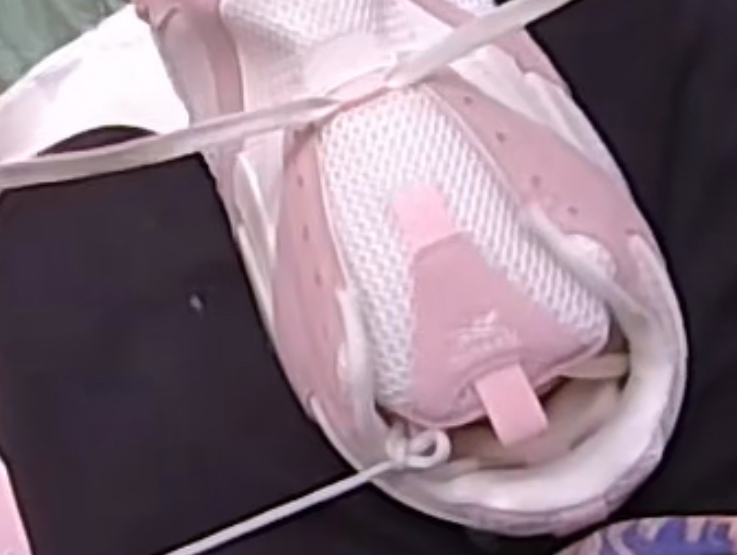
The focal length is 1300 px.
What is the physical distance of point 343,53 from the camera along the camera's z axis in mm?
426

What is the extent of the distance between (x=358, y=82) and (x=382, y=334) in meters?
0.08

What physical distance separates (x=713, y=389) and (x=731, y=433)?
15 millimetres

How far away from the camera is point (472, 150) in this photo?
0.41 metres

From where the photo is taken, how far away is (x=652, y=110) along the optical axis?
45.3cm

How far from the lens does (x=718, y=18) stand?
450 millimetres

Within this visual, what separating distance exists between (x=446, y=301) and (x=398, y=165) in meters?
0.05

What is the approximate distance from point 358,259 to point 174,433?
0.08 m

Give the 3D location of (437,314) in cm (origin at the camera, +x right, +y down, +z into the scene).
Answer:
(2.1, 1.1, 40.4)

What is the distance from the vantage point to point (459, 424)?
16.12 inches

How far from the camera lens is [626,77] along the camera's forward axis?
0.46 meters

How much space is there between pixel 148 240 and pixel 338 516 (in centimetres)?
11.4

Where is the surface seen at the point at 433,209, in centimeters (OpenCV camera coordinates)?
(2.0, -2.1, 40.6)

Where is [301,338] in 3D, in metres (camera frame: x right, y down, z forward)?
(-0.022, 0.020, 0.422)

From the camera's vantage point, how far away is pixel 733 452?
43.2 centimetres

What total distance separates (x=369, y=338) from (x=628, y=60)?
0.455ft

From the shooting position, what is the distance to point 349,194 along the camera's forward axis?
1.346ft

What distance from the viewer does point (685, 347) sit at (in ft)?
1.45
